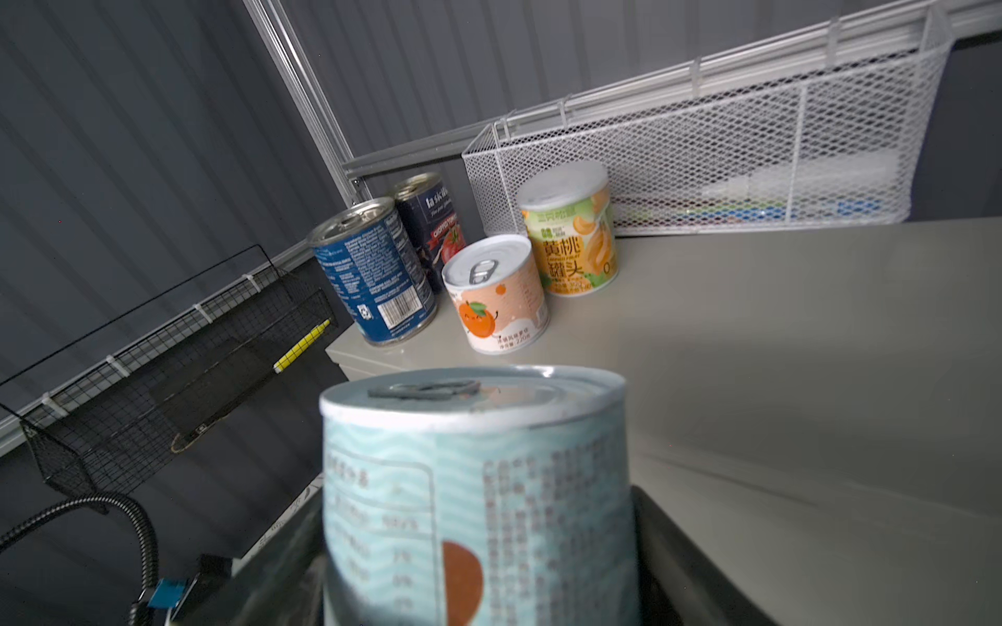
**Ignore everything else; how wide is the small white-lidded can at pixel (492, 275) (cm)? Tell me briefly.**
Around 6.7cm, I'd say.

